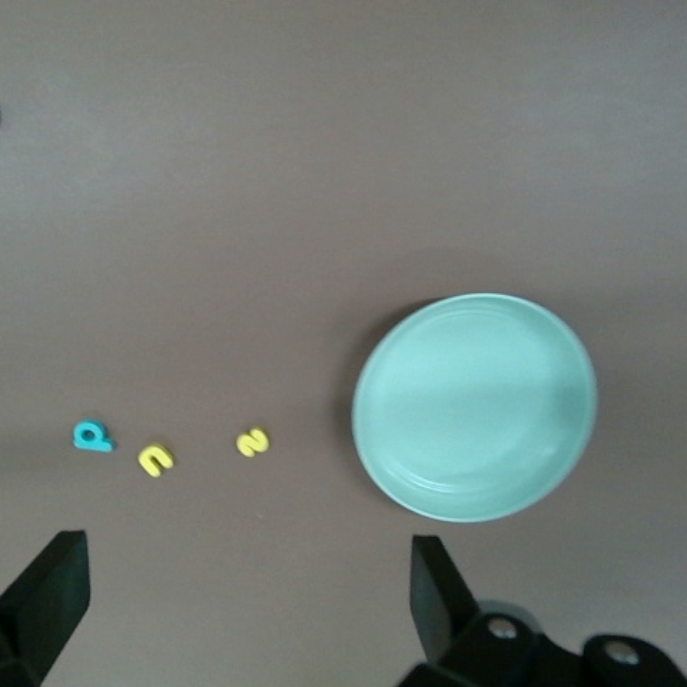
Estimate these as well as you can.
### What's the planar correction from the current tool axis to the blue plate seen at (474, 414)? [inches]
right 6.7 and down 1.4

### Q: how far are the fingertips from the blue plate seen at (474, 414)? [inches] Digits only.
13.9

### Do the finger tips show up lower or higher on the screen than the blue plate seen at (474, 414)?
lower

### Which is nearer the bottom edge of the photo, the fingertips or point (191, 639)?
point (191, 639)

